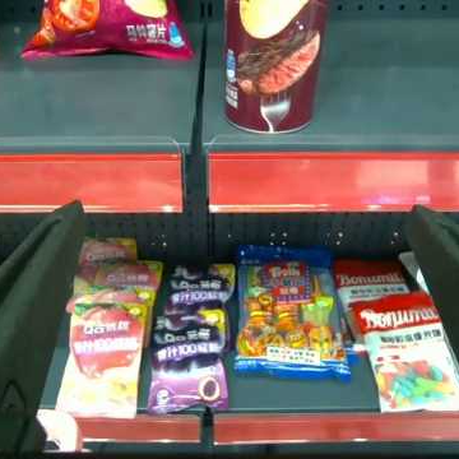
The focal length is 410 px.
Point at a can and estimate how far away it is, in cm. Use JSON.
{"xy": [276, 27], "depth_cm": 23.9}
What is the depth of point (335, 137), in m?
0.272
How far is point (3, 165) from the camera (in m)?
0.273
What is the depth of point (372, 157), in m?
0.264
